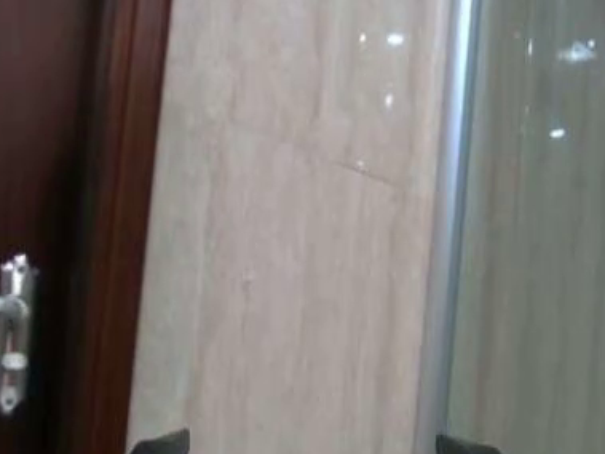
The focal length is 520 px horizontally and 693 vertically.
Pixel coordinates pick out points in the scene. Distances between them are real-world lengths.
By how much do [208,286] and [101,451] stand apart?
0.193 m

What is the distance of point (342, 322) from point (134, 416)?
0.314 metres

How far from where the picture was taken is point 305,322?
2.406ft

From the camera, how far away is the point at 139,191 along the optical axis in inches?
23.44

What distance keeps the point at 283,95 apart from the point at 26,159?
0.336 metres

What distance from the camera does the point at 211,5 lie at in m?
0.681

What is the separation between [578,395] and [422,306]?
10.03 inches

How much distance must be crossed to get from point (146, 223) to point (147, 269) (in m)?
0.047

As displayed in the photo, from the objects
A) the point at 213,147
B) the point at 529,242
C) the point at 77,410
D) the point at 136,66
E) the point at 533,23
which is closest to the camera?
the point at 77,410

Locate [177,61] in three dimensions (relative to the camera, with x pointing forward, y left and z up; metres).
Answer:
(0.653, 0.155, 0.153)

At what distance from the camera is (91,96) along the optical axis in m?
0.626

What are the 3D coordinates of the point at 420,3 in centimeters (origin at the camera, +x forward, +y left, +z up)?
(89.0, -19.7, 27.7)

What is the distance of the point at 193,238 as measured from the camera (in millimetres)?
650

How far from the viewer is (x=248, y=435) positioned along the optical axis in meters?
0.677

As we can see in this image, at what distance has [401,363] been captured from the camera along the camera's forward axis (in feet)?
2.720

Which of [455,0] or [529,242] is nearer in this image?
[529,242]

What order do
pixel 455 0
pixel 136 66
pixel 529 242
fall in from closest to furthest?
1. pixel 136 66
2. pixel 529 242
3. pixel 455 0

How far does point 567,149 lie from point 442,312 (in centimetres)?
25.4

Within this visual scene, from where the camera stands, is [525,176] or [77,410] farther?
[525,176]

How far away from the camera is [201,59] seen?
670 mm

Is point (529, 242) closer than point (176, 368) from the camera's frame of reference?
No

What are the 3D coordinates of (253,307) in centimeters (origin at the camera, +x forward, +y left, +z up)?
(68.9, 6.6, -8.1)

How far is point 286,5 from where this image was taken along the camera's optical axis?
29.22 inches
